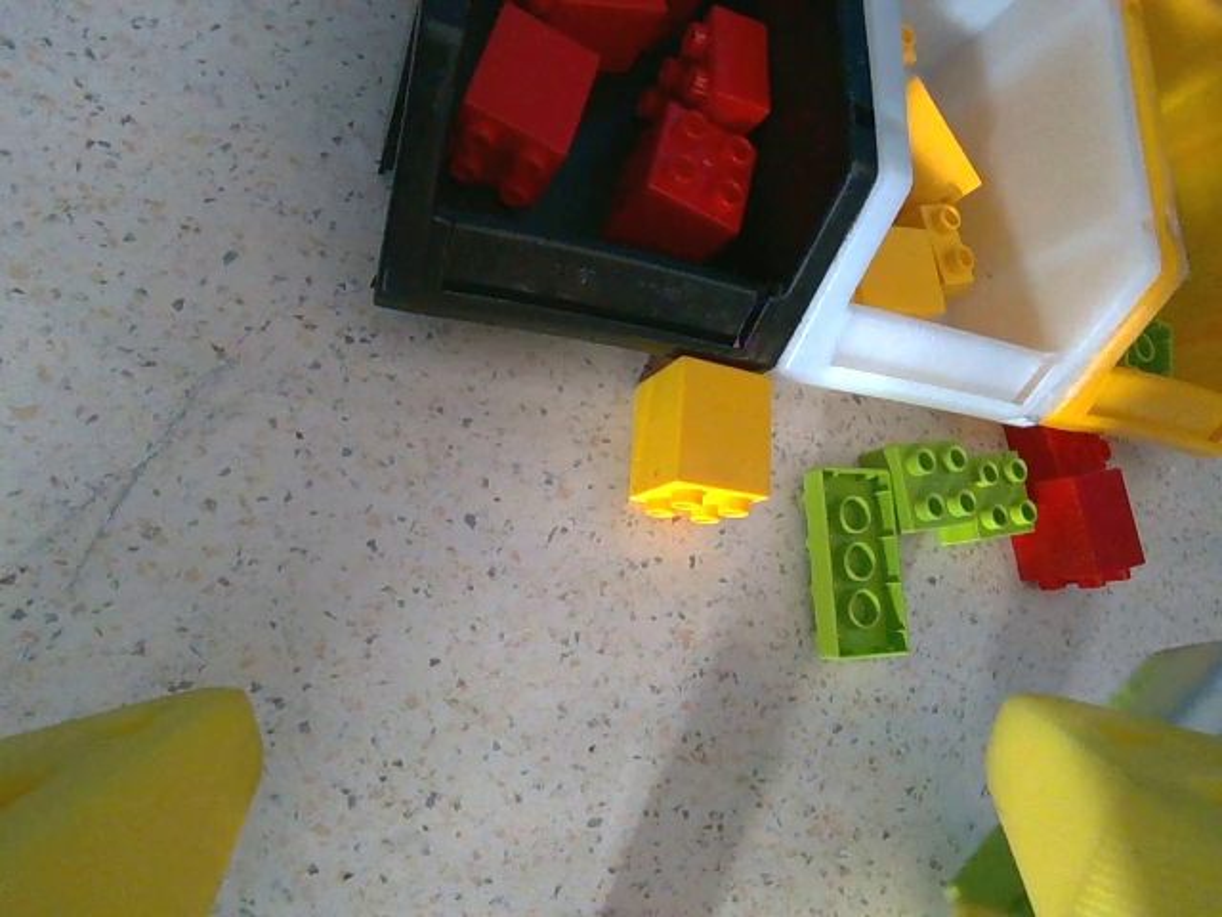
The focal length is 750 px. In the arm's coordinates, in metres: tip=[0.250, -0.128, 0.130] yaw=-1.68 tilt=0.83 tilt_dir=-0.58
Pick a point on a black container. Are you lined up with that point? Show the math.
Black container: pixel (464, 256)
Going straight down, the gripper lands at: (426, 682)
Error right in the image ~ -0.005 m, ignoring height (the point only appears right of the landing spot because of the viewpoint)
Error up in the image ~ 0.103 m
Image right, in the arm's axes = (cos(yaw), sin(yaw)) = (cos(-1.68), sin(-1.68)) = (-0.109, -0.994)
Image up, in the arm's axes = (-sin(yaw), cos(yaw)) = (0.994, -0.109)
Move = error right * image right + error up * image up = -0.005 * (-0.109, -0.994) + 0.103 * (0.994, -0.109) = (0.103, -0.006) m
Goal = tip + move = (0.250, -0.128) + (0.103, -0.006) = (0.353, -0.134) m
Distance to move = sqrt(0.103**2 + (-0.006)**2) = 0.103 m
Lined up (within 0.02 m)? 0.103 >= 0.02, so no
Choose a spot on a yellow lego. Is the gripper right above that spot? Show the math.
Yellow lego: pixel (701, 425)
Going straight down, the gripper lands at: (426, 682)
Error right in the image ~ 0.068 m
Error up in the image ~ 0.071 m
Image right, in the arm's axes = (cos(yaw), sin(yaw)) = (cos(-1.68), sin(-1.68)) = (-0.109, -0.994)
Image up, in the arm's axes = (-sin(yaw), cos(yaw)) = (0.994, -0.109)
Move = error right * image right + error up * image up = 0.068 * (-0.109, -0.994) + 0.071 * (0.994, -0.109) = (0.063, -0.075) m
Goal = tip + move = (0.250, -0.128) + (0.063, -0.075) = (0.313, -0.203) m
Distance to move = sqrt(0.063**2 + (-0.075)**2) = 0.098 m
Lined up (within 0.02 m)? 0.098 >= 0.02, so no
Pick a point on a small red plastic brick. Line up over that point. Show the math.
Small red plastic brick: pixel (531, 81)
Going straight down, the gripper lands at: (426, 682)
Error right in the image ~ 0.011 m
Error up in the image ~ 0.164 m
Image right, in the arm's axes = (cos(yaw), sin(yaw)) = (cos(-1.68), sin(-1.68)) = (-0.109, -0.994)
Image up, in the arm's axes = (-sin(yaw), cos(yaw)) = (0.994, -0.109)
Move = error right * image right + error up * image up = 0.011 * (-0.109, -0.994) + 0.164 * (0.994, -0.109) = (0.162, -0.029) m
Goal = tip + move = (0.250, -0.128) + (0.162, -0.029) = (0.412, -0.157) m
Distance to move = sqrt(0.162**2 + (-0.029)**2) = 0.165 m
Already lined up (within 0.02 m)? 0.165 >= 0.02, so no
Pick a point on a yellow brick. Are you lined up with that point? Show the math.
Yellow brick: pixel (944, 176)
Going straight down, the gripper lands at: (426, 682)
Error right in the image ~ 0.174 m
Error up in the image ~ 0.182 m
Image right, in the arm's axes = (cos(yaw), sin(yaw)) = (cos(-1.68), sin(-1.68)) = (-0.109, -0.994)
Image up, in the arm's axes = (-sin(yaw), cos(yaw)) = (0.994, -0.109)
Move = error right * image right + error up * image up = 0.174 * (-0.109, -0.994) + 0.182 * (0.994, -0.109) = (0.162, -0.193) m
Goal = tip + move = (0.250, -0.128) + (0.162, -0.193) = (0.412, -0.321) m
Distance to move = sqrt(0.162**2 + (-0.193)**2) = 0.252 m
Lined up (within 0.02 m)? 0.252 >= 0.02, so no
